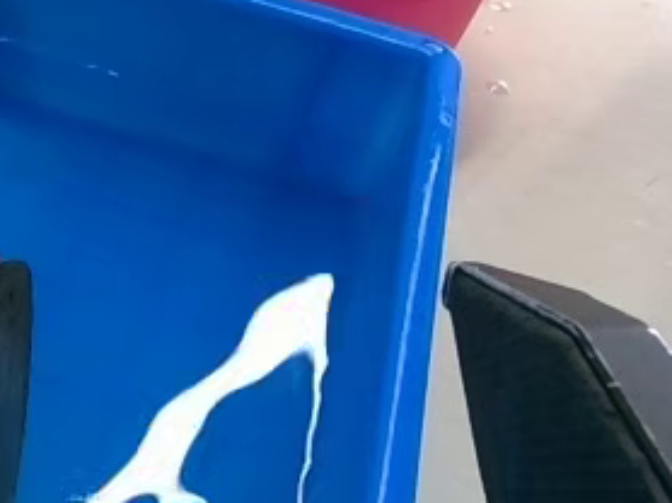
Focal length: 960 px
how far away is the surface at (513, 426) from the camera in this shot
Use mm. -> Approximately 85 millimeters
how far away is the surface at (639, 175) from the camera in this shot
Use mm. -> Approximately 414 millimeters
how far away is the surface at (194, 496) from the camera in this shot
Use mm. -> Approximately 236 millimeters
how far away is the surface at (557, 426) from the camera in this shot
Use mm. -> Approximately 77 millimeters
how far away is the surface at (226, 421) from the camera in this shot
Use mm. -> Approximately 255 millimeters
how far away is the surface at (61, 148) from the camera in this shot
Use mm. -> Approximately 302 millimeters
